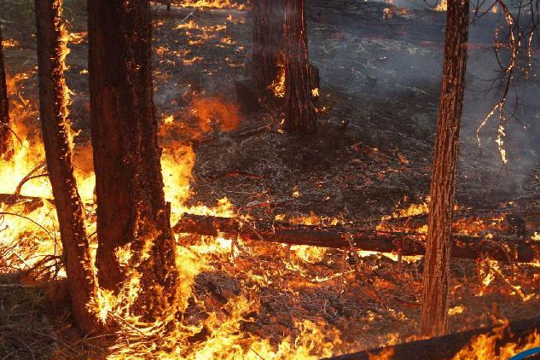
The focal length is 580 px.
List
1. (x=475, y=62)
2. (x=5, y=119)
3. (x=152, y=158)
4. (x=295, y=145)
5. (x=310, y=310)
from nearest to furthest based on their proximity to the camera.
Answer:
(x=152, y=158) → (x=310, y=310) → (x=5, y=119) → (x=295, y=145) → (x=475, y=62)

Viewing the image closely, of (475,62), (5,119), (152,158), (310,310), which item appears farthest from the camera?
(475,62)

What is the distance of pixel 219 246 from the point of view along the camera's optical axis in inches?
282

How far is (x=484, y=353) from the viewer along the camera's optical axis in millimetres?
4266

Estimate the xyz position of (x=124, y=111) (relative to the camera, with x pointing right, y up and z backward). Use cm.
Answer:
(-124, 59, -496)

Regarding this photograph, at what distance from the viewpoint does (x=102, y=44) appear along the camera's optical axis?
187 inches

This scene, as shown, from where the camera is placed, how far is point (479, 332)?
14.1 feet

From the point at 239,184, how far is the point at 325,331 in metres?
3.44

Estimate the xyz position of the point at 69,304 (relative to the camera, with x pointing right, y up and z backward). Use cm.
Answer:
(-191, -119, -559)

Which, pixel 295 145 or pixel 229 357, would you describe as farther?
pixel 295 145

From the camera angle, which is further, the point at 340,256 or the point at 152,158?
the point at 340,256

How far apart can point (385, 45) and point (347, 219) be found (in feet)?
24.9

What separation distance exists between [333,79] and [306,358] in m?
8.00

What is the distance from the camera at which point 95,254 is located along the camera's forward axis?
18.7 feet

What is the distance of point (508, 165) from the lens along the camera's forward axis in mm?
9935

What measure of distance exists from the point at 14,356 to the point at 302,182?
16.8 feet

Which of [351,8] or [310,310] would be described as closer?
[310,310]

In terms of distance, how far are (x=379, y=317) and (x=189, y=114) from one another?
18.8ft

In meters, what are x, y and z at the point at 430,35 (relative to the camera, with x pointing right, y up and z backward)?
(3.78, 3.41, -13.58)

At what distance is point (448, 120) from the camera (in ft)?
15.5

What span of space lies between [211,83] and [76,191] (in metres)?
6.67

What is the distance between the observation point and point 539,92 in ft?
41.5

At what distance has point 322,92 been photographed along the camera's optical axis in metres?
11.7
